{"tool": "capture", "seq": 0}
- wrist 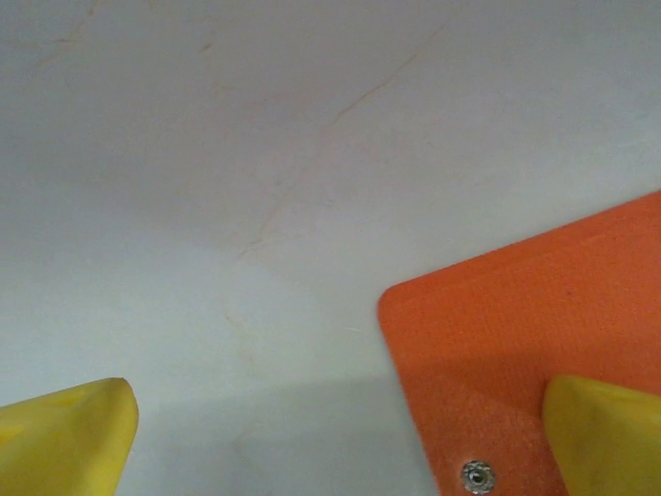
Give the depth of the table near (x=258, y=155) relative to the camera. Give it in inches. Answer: approximately 4.5 in
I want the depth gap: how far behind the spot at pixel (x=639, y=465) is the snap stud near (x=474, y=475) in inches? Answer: approximately 1.5 in
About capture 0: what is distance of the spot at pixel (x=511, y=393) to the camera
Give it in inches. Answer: approximately 3.9 in
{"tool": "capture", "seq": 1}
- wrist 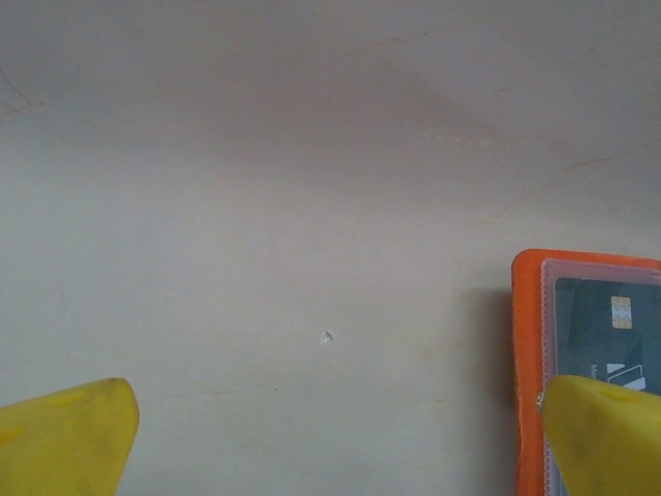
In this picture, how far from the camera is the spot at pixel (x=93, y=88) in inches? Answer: approximately 7.2 in
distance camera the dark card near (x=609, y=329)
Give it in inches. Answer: approximately 5.7 in
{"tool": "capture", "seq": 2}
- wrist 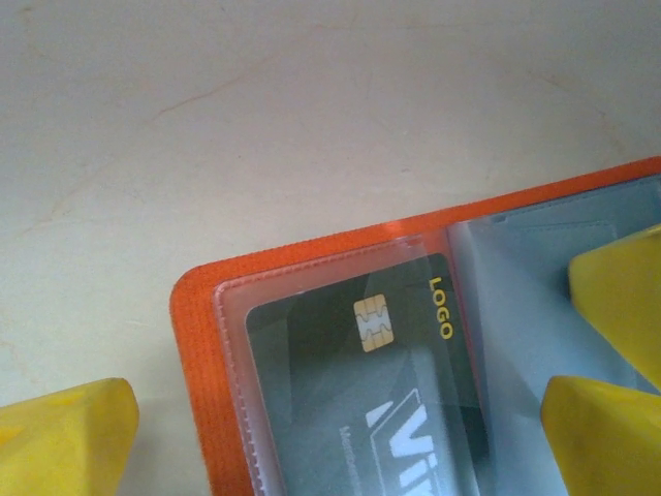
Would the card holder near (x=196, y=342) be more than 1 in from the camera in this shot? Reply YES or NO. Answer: YES
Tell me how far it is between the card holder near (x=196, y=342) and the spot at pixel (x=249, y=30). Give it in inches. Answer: approximately 3.4 in
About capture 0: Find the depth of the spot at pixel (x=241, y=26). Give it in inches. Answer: approximately 4.4 in
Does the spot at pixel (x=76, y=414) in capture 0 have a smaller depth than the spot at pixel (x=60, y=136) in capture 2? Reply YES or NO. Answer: YES
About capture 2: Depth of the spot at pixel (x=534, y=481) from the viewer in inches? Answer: approximately 3.9 in
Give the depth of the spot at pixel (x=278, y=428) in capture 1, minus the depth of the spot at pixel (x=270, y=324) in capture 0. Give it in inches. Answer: 1.5 in
